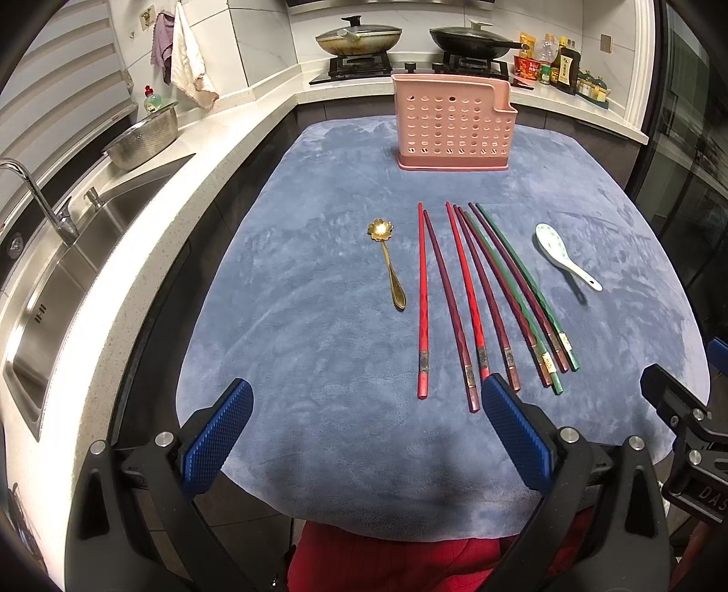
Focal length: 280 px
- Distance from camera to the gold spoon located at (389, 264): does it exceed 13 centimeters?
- Yes
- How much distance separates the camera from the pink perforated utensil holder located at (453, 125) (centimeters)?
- Around 33.0 centimeters
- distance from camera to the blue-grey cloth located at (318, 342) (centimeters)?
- Around 24.8 centimeters
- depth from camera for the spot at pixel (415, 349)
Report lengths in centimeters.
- Around 23.4 centimeters
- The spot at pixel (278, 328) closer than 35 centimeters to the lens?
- Yes
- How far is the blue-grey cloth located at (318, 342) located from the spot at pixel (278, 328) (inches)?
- Around 1.7 inches
